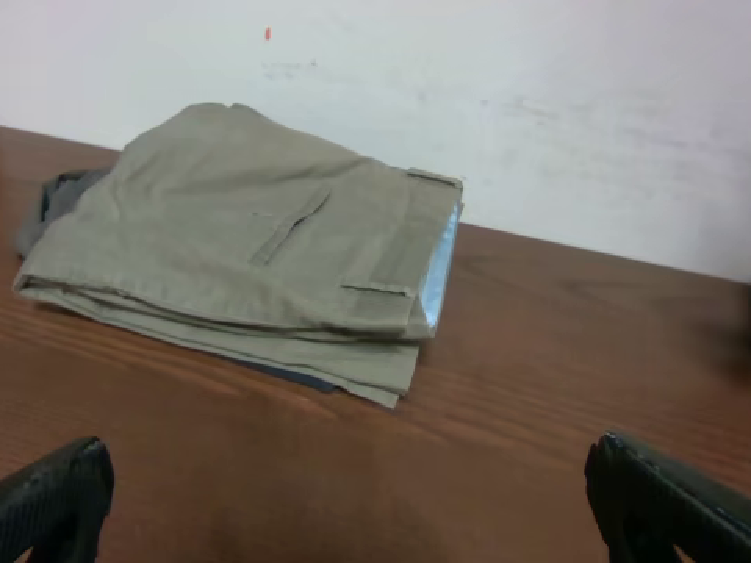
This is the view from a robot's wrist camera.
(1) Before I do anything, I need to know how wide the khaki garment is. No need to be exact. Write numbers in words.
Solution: two hundred sixty millimetres
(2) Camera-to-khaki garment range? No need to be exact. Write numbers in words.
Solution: three hundred sixty-nine millimetres
